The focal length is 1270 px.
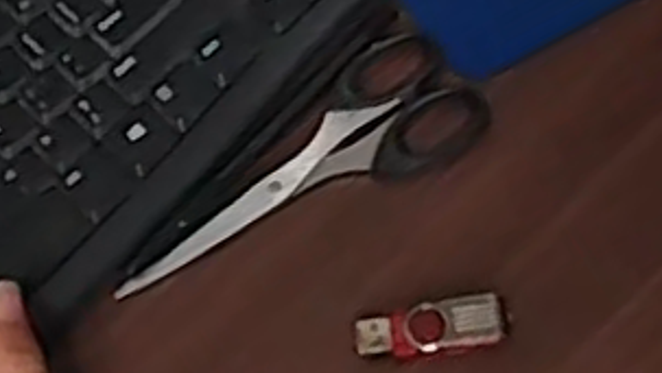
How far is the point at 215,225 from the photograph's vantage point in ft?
1.603

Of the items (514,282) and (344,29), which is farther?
(344,29)

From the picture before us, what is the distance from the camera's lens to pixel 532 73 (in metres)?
0.499

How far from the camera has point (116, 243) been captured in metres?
0.481

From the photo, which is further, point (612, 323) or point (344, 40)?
point (344, 40)

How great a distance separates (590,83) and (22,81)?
0.221m

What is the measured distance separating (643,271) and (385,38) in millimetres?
145

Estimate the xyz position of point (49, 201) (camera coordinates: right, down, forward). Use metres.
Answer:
(-0.106, 0.006, 0.485)

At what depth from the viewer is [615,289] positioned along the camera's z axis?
1.444 ft

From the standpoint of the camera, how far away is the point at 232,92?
49.8cm

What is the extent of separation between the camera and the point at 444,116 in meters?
0.496

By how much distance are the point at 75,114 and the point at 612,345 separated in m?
0.222

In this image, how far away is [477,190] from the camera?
1.562 ft

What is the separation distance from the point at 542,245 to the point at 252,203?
11.4cm

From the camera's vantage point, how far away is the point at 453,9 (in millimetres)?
512

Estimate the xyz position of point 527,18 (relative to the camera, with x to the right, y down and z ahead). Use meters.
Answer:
(0.079, -0.068, 0.508)

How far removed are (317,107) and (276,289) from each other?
7.7cm

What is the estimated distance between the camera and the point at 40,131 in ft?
1.629

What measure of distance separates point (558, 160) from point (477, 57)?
60 millimetres

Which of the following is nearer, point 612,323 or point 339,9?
point 612,323

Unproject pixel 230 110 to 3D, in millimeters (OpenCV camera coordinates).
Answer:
(-39, -30, 497)
